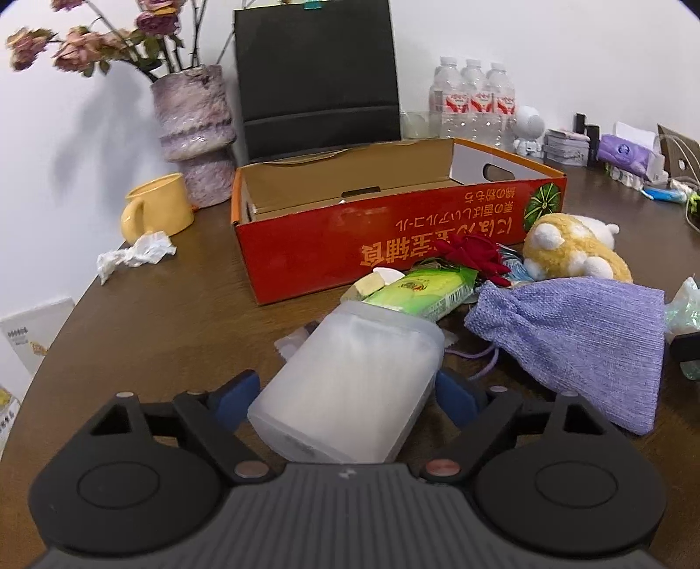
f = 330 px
depth to the spot at (x=451, y=272) (cm)	21
distance camera to the spot at (x=412, y=323) (cm)	15
more distant: the spot at (x=543, y=381) or the spot at (x=224, y=296)	spot at (x=224, y=296)
the spot at (x=560, y=367) camera distance (cm)	15
the spot at (x=362, y=409) camera depth (cm)	12
